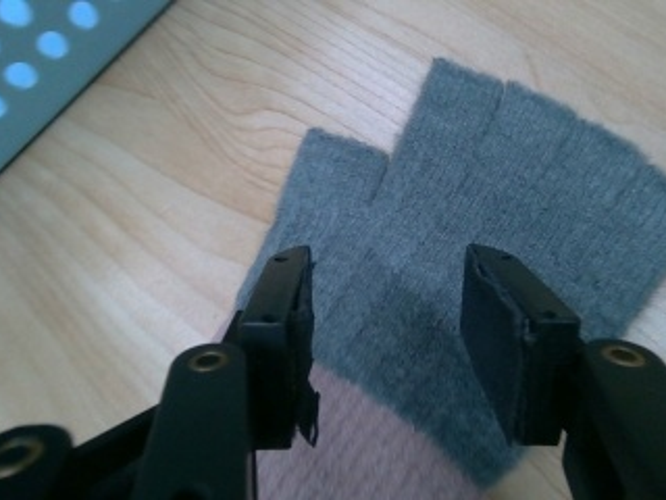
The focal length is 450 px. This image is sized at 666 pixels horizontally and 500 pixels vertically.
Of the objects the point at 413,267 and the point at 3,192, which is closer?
the point at 413,267

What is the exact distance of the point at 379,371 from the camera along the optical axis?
0.134 metres

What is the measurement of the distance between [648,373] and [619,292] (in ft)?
0.247

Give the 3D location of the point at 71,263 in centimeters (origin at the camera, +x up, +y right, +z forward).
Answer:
(-0.5, -9.3, 16.4)

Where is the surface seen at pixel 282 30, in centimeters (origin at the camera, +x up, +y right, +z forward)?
(8.4, -1.9, 17.3)

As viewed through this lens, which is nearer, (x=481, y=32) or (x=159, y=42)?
(x=481, y=32)

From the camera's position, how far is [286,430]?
7.3cm

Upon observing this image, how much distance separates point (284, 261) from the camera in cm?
9.6

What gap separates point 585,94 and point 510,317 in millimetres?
107

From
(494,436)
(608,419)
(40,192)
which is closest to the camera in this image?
(608,419)

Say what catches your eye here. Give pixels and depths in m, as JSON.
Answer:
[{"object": "grey fingerless glove", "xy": [492, 228], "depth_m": 0.138}, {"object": "pink cuff", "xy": [359, 446], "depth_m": 0.129}]

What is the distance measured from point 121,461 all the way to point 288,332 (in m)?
0.028

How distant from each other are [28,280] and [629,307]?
0.197 meters

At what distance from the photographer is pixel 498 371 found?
0.079 metres

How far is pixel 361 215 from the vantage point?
0.147 meters

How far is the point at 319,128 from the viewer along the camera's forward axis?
15.9 cm

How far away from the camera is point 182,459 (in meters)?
0.050

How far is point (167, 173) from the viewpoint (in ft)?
0.544
